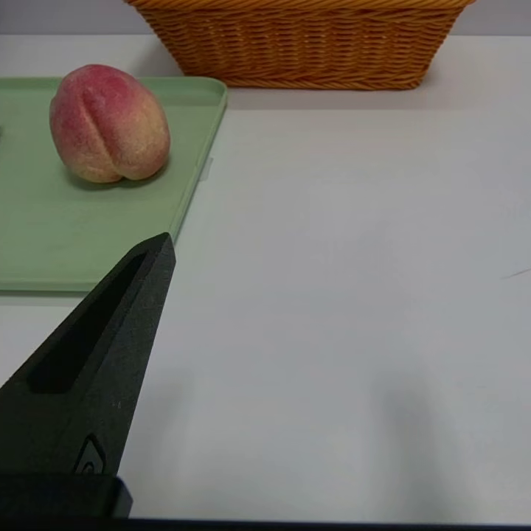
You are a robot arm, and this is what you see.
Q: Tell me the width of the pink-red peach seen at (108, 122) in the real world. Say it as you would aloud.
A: three inches
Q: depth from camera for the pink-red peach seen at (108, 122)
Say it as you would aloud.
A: eleven inches
